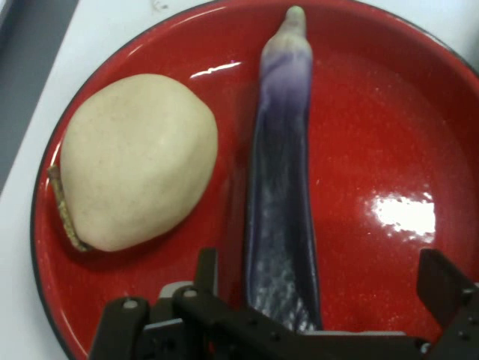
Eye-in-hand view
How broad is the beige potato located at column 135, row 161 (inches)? Probably around 3 in.
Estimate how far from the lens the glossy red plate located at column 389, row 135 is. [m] I'd estimate 0.26 m.
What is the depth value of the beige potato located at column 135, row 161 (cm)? The depth is 20 cm.
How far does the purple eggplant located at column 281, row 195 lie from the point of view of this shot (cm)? Around 22 cm.
